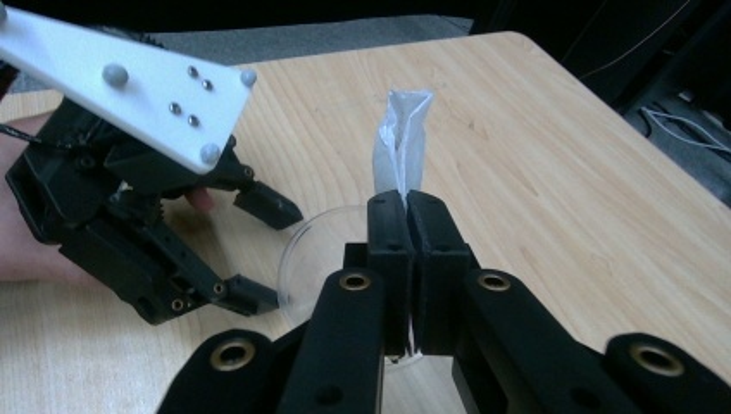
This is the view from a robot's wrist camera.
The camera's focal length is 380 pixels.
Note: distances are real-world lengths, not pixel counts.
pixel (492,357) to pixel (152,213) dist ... 15.4 cm
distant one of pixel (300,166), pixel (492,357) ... pixel (300,166)
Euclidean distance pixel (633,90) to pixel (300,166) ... 142.7 cm
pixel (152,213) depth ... 16.3 cm
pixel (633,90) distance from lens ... 127.5 cm
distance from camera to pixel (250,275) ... 23.6 cm
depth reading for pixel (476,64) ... 43.5 cm
